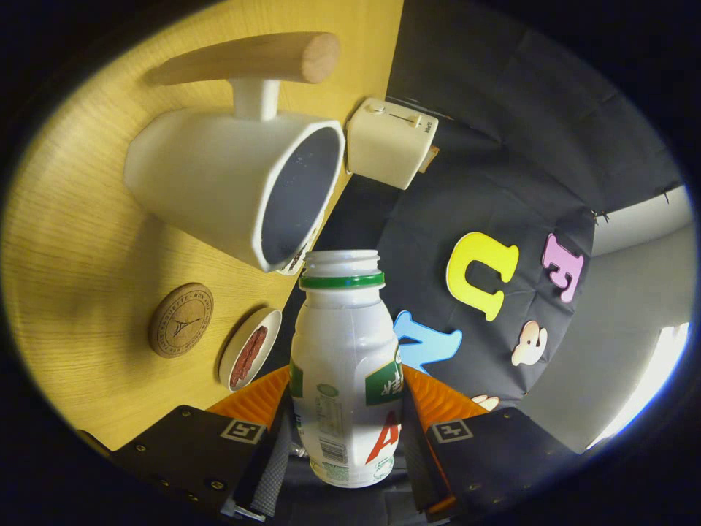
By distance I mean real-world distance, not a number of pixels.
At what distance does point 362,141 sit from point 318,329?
0.454 meters

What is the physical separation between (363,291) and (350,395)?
0.172 ft

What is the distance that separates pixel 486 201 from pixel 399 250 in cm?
45.3

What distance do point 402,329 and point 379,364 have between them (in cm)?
72.4

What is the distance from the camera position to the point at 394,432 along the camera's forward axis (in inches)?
3.76

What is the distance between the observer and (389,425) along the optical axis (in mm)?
93

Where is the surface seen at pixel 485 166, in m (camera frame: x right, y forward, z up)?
(0.574, 0.831, 0.483)

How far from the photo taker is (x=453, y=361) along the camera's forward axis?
772 mm

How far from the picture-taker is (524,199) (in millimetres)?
833

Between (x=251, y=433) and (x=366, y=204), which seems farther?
(x=366, y=204)

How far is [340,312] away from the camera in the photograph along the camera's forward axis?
0.096 m

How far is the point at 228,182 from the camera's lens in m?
0.052

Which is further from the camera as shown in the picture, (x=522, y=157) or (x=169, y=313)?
(x=522, y=157)

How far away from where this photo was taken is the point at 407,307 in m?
0.774

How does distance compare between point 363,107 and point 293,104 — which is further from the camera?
point 363,107

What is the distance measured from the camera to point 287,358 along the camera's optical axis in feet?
2.457

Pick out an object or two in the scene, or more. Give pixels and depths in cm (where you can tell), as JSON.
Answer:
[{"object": "open bottle", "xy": [345, 372], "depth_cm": 8.9}, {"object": "table", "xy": [82, 241]}, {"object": "white cup", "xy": [221, 183], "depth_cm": 5.3}, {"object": "round coaster", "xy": [181, 320], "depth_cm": 16.1}, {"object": "small dish", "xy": [249, 349]}]

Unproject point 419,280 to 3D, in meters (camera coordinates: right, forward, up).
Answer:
(0.233, 0.783, -0.068)
